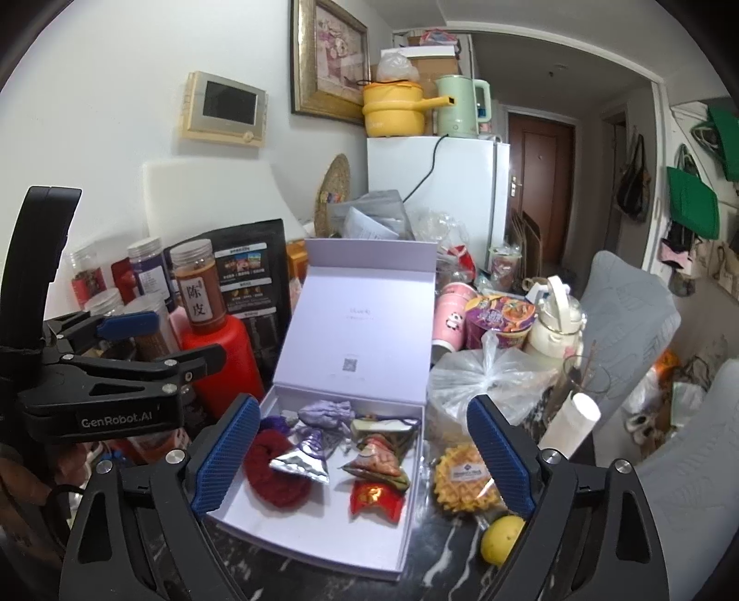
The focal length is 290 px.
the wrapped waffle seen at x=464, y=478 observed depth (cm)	27.1
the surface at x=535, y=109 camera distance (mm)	2285
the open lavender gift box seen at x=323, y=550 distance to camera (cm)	23.4
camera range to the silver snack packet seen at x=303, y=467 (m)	0.275
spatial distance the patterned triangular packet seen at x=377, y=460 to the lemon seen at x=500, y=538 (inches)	6.6
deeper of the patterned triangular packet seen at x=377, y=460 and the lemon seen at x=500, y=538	patterned triangular packet
